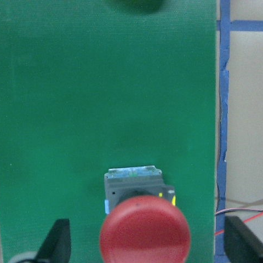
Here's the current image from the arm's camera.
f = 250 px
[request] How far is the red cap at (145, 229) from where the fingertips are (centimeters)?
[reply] Approximately 1.5 cm.
